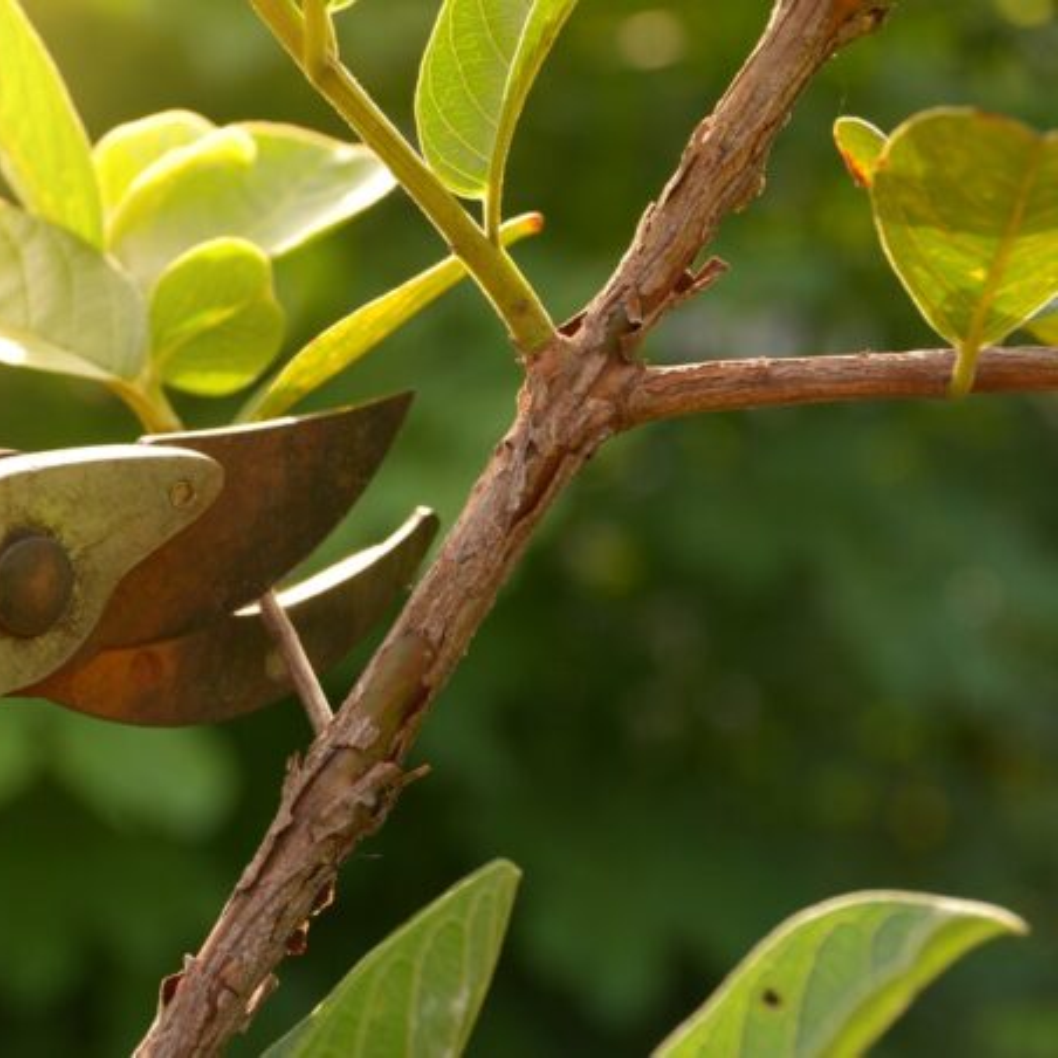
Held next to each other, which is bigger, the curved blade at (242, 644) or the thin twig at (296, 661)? The curved blade
